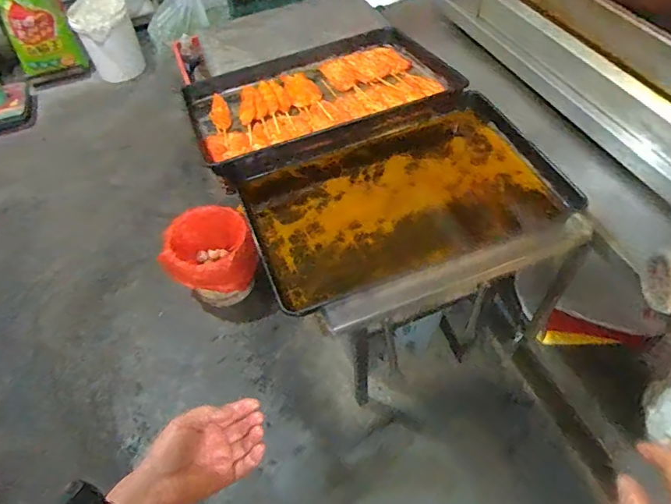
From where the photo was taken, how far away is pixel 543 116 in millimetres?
1206

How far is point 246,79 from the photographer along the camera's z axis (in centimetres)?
126.8

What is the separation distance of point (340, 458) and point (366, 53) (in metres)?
1.113

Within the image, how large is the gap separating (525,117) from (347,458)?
100.6 cm

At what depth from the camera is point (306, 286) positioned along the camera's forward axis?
34.23 inches

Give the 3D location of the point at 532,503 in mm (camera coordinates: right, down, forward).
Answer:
(508, 649, 1253)

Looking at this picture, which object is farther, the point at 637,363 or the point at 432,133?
the point at 637,363

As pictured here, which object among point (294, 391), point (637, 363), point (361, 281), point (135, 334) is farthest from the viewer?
point (135, 334)

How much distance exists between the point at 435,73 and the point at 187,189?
4.060 feet

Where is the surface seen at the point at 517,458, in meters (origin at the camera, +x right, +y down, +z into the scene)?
(0.496, 0.562, 1.321)

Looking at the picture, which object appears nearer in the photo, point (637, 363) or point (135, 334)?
point (637, 363)

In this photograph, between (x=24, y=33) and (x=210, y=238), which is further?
(x=24, y=33)

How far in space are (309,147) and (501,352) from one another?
0.863m

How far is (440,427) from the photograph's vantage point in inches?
55.51

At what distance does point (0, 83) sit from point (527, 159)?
2510 millimetres

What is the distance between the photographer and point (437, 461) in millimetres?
1377

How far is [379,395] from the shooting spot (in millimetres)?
1451

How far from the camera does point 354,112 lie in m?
1.109

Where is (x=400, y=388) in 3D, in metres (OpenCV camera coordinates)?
(0.194, 0.411, 1.453)

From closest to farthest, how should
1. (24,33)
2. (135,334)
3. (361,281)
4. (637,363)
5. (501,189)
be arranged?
(361,281) → (501,189) → (637,363) → (135,334) → (24,33)

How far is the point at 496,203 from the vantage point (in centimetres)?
96.3

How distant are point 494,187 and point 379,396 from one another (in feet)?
2.486

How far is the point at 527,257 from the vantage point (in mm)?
895
